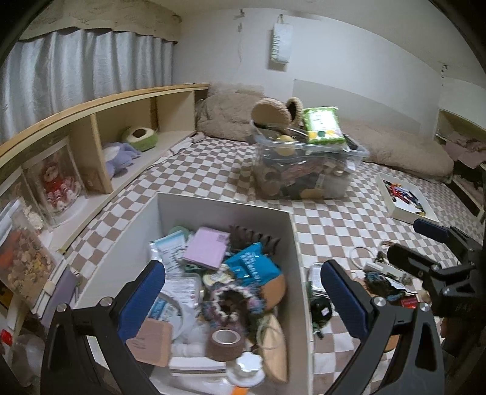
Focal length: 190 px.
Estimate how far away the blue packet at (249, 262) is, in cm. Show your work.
Real size ~ 6.3 cm
Opposite edges: (241, 250), (264, 284)
Size in pixels = sqrt((264 - 241)**2 + (284 - 250)**2) = 41 px
Distance = focal length * real size / size in pixels = 190 * 6.3 / 41 = 29.2 cm
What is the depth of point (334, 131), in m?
0.447
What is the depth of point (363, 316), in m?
0.057
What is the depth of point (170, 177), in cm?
61.2
